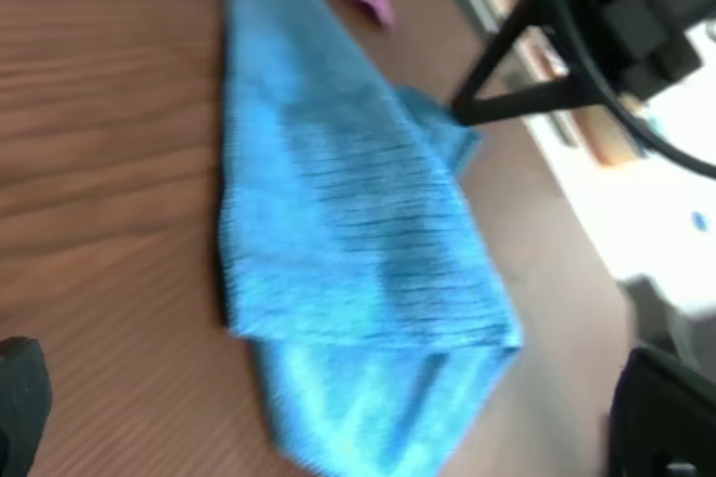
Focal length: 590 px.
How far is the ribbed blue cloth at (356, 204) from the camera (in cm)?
29.7
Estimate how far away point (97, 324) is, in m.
0.218
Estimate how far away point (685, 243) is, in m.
3.432
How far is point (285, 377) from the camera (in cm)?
26.2
